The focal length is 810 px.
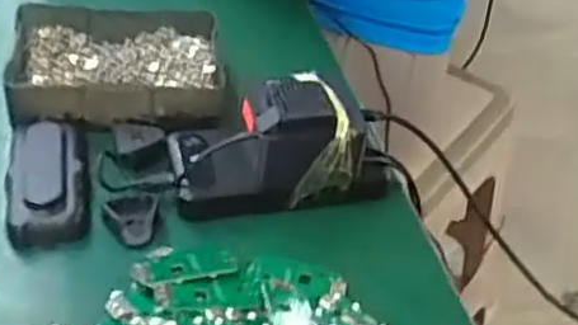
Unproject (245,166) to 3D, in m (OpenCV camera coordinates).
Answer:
(-0.030, 0.003, 0.554)

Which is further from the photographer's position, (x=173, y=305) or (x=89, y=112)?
(x=89, y=112)

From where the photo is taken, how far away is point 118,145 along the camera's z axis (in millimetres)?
596

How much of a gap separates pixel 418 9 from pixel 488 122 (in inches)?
10.61

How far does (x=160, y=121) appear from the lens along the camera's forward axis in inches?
24.46

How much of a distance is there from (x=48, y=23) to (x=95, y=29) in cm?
3.8

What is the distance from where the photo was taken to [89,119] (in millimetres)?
614

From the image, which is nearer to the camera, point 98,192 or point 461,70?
point 98,192

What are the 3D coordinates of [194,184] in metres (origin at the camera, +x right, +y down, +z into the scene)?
(-0.063, 0.015, 0.548)

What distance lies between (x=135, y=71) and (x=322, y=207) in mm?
202

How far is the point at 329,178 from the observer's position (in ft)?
1.85

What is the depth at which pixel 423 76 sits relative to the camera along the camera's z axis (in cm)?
112.4

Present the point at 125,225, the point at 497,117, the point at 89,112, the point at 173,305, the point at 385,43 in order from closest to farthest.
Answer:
1. the point at 173,305
2. the point at 125,225
3. the point at 89,112
4. the point at 385,43
5. the point at 497,117

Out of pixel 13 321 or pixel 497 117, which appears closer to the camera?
pixel 13 321

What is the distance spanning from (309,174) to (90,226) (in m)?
0.15

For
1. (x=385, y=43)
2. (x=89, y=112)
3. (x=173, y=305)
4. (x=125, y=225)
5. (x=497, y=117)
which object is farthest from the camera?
(x=497, y=117)

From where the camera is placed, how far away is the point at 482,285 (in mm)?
1342

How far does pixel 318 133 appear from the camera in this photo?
536 mm

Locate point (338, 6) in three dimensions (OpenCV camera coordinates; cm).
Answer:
(5.2, -16.3, 83.7)

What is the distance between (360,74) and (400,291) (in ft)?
1.25

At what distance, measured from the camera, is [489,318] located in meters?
1.35

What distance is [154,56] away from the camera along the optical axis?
669mm

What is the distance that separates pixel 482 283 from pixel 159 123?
0.87 m
